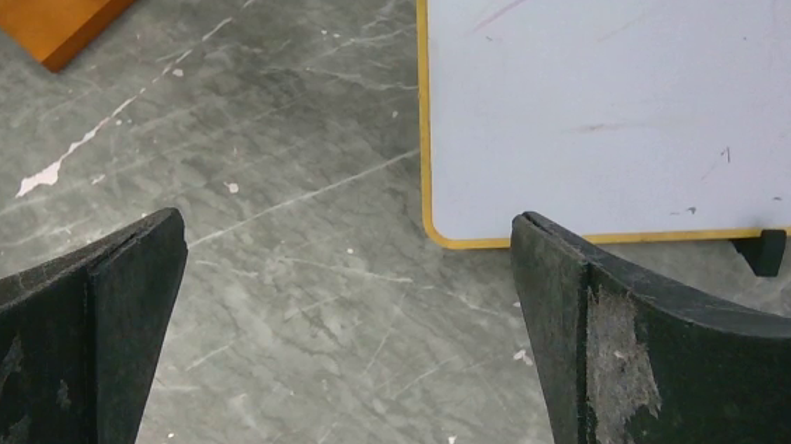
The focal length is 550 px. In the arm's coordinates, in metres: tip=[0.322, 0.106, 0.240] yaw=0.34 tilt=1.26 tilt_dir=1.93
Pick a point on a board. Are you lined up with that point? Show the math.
Board: pixel (612, 30)
Going straight down, the gripper lands at: (387, 309)
Gap right in the picture ≈ 0.135 m
Gap up in the picture ≈ 0.145 m
Picture right, in the arm's axes = (cos(yaw), sin(yaw)) = (cos(0.34), sin(0.34)) = (0.943, 0.333)
Picture up, in the arm's axes = (-sin(yaw), cos(yaw)) = (-0.333, 0.943)
Move = gap right · picture right + gap up · picture up = 0.135 · (0.943, 0.333) + 0.145 · (-0.333, 0.943) = (0.079, 0.182) m
Target = tip + move = (0.322, 0.106) + (0.079, 0.182) = (0.401, 0.288) m
Distance to move = √(0.079² + 0.182²) = 0.198 m
Lined up (within 0.02 m)? 0.198 ≥ 0.02, so no
